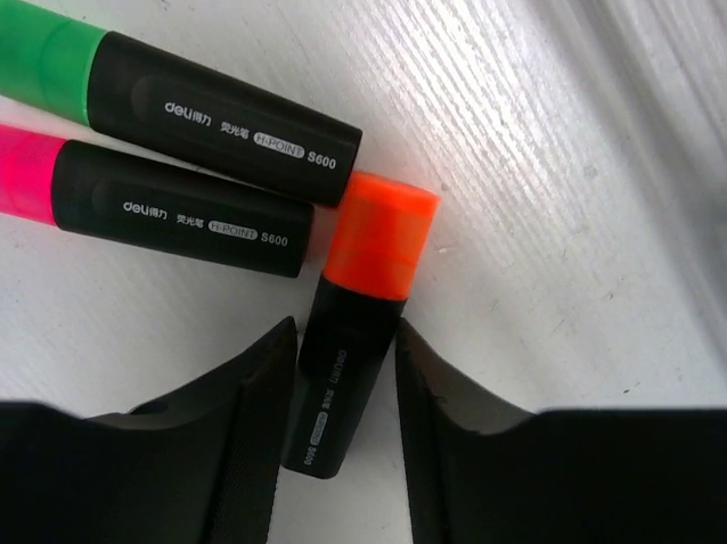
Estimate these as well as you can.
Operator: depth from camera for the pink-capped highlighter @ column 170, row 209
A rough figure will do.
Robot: Roughly 0.13 m
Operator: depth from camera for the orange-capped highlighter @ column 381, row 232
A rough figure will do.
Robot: Roughly 0.12 m
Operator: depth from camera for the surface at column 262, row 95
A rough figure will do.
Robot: Roughly 0.12 m
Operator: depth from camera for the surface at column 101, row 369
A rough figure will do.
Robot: Roughly 0.16 m
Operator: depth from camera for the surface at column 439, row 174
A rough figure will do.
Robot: Roughly 0.13 m
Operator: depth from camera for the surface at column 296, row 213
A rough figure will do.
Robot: Roughly 0.13 m
